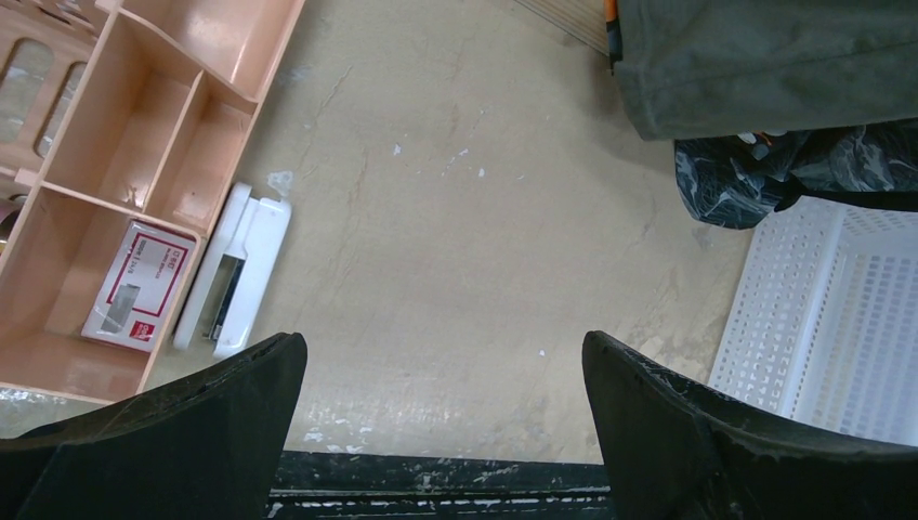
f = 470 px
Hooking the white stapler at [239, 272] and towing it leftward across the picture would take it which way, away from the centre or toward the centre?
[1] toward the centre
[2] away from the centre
[2]
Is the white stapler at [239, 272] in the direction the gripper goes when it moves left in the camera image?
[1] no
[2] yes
[2]
